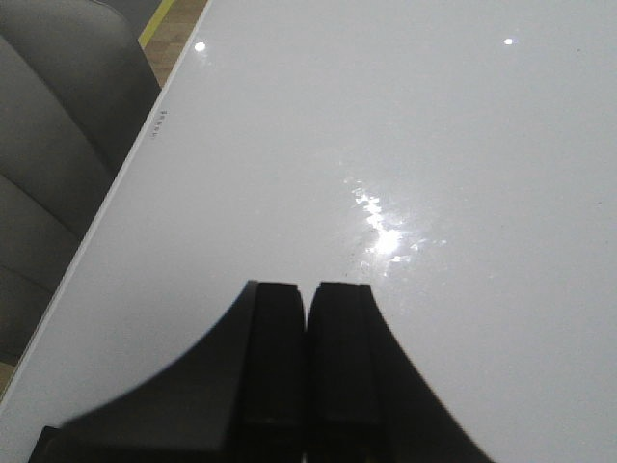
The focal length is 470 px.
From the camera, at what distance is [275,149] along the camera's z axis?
508 mm

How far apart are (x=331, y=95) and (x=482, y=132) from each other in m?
0.171

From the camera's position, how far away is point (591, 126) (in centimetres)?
46.5

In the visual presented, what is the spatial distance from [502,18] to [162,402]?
2.046 feet

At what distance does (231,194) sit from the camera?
48.1cm

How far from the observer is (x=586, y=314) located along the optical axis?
14.31 inches

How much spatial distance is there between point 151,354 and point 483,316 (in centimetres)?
27.0

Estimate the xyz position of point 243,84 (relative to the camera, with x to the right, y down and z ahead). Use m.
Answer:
(-0.080, -0.153, 0.577)

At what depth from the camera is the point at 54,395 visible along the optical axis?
0.385 metres

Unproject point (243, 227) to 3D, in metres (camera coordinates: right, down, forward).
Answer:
(-0.064, 0.016, 0.456)

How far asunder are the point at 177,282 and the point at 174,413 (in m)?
0.378

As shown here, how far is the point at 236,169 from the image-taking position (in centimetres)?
50.0

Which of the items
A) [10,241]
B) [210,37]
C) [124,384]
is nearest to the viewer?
[124,384]

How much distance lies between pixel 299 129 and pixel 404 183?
0.136 meters

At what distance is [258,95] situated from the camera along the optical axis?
563 millimetres

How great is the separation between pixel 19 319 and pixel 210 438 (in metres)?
0.611

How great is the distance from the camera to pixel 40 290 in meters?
0.600

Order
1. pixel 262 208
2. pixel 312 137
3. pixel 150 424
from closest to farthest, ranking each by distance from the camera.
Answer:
pixel 150 424
pixel 262 208
pixel 312 137

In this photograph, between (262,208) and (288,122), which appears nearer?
(262,208)

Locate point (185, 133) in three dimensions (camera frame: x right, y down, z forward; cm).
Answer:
(-14.1, -8.7, 54.2)

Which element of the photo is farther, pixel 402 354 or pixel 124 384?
pixel 124 384

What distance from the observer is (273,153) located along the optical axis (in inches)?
19.88

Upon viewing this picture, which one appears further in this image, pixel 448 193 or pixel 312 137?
pixel 312 137
